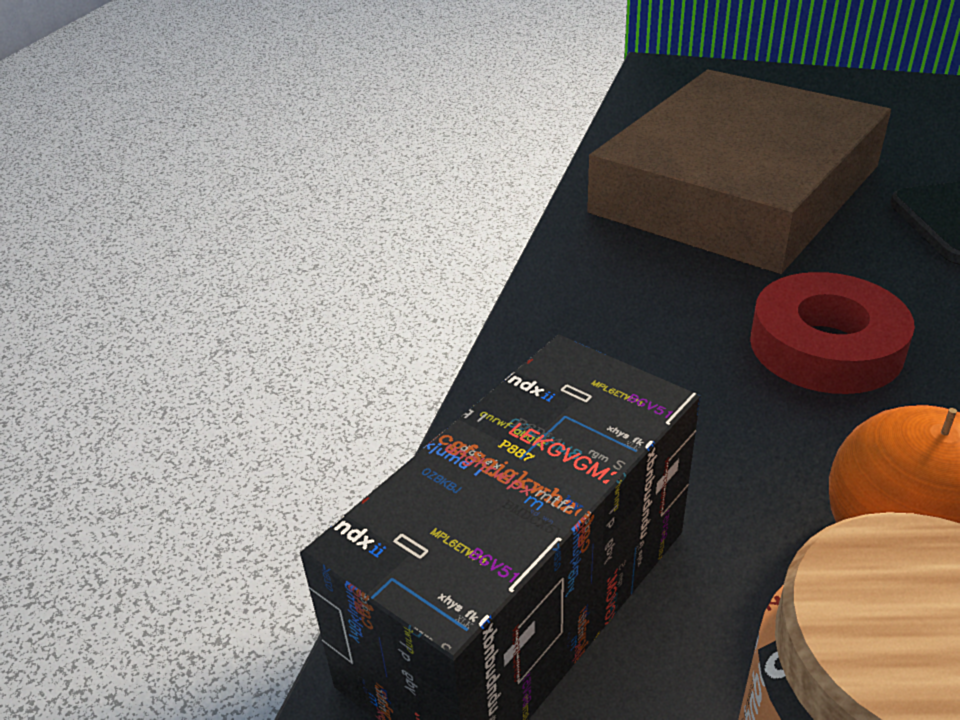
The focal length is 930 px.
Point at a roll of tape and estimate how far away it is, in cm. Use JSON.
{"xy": [827, 352], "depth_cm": 41.1}
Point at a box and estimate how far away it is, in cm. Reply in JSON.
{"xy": [505, 541], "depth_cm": 26.9}
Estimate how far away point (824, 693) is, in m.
0.186
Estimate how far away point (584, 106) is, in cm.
228.3
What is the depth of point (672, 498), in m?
0.333
